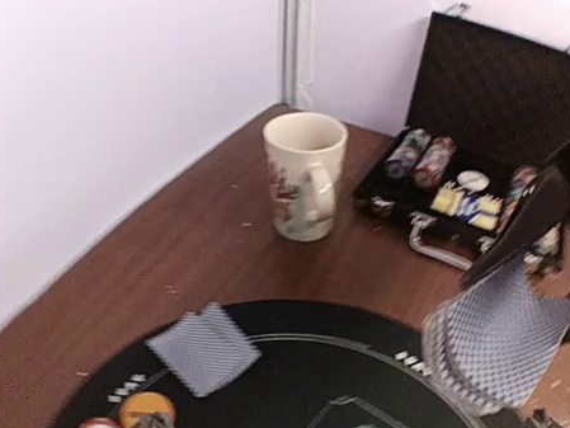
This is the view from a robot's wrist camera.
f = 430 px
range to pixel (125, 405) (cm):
36.3
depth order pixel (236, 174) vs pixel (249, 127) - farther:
pixel (249, 127)
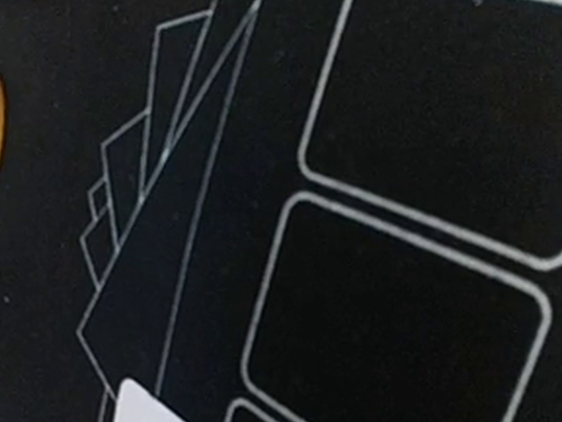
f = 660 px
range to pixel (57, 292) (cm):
15.3
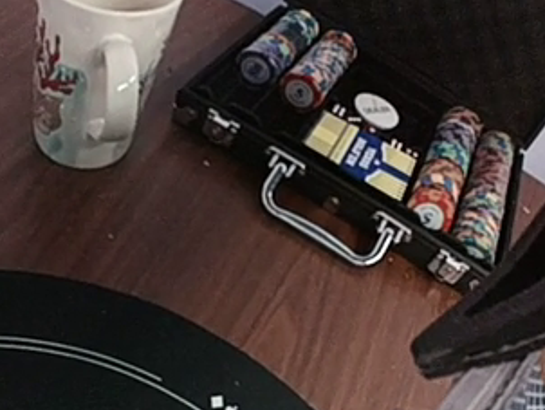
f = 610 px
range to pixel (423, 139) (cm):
56.2
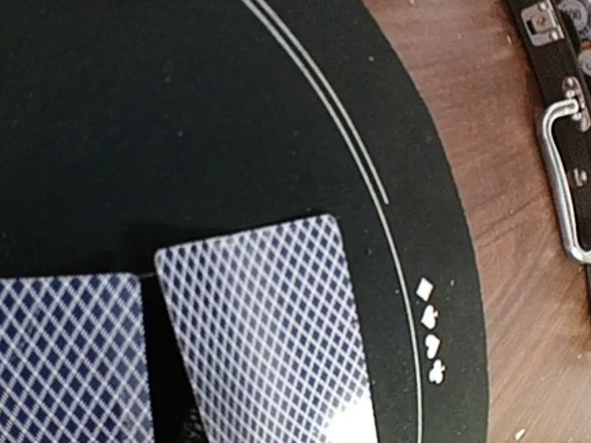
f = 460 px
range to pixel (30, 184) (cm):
8.8
